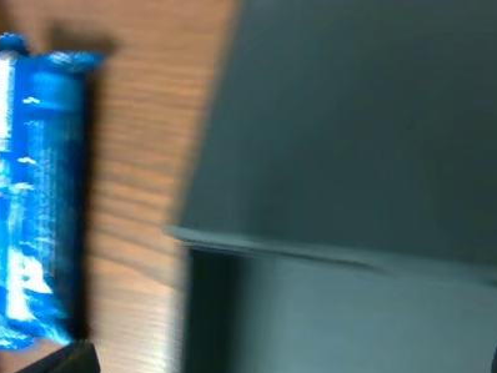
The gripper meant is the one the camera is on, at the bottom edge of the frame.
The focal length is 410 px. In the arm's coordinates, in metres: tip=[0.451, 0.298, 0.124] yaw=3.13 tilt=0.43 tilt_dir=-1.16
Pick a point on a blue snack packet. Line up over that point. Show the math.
Blue snack packet: at (36, 232)
Spot straight below the gripper: (334, 277)
Error right in the picture ~ -0.151 m
Error up in the picture ~ 0.023 m
Picture right, in the arm's axes = (cos(yaw), sin(yaw)) = (cos(3.13), sin(3.13)) = (-1.000, 0.012)
Picture up, in the arm's axes = (-sin(yaw), cos(yaw)) = (-0.012, -1.000)
Move = error right * picture right + error up * picture up = -0.151 * (-1.000, 0.012) + 0.023 * (-0.012, -1.000) = (0.151, -0.025) m
Goal = tip + move = (0.451, 0.298) + (0.151, -0.025) = (0.602, 0.273) m
Length of the move = sqrt(0.151**2 + (-0.025)**2) = 0.153 m
Lined up before the move (within 0.02 m)? 0.153 >= 0.02, so no
